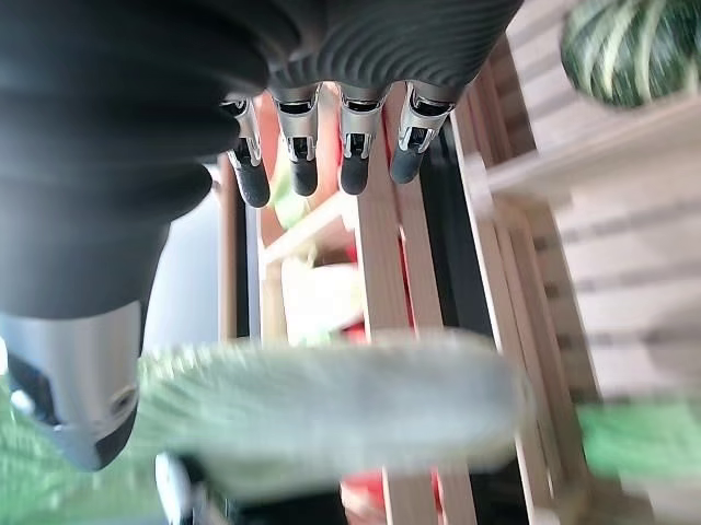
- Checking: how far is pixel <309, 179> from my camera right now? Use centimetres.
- 17.7 centimetres
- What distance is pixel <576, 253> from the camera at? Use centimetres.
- 51.4 centimetres
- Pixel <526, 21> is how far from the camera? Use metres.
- 0.614 metres
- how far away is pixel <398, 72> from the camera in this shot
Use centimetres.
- 8.7 centimetres
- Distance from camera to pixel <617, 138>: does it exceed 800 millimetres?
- no
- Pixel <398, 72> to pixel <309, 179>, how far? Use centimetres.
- 9.5 centimetres
